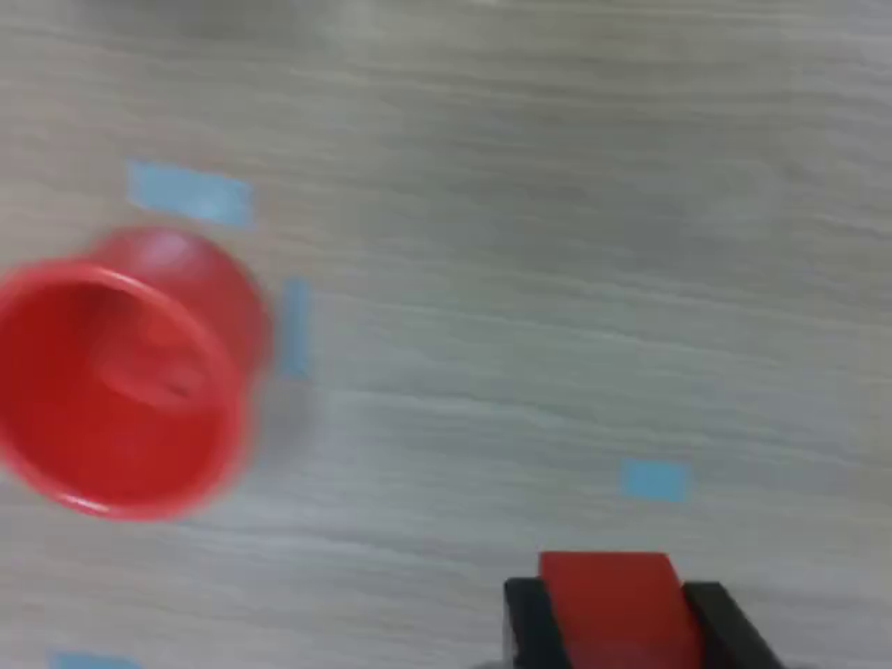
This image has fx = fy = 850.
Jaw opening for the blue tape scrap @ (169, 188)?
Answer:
roughly 1.8 cm
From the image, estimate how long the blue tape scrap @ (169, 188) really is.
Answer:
roughly 4.7 cm
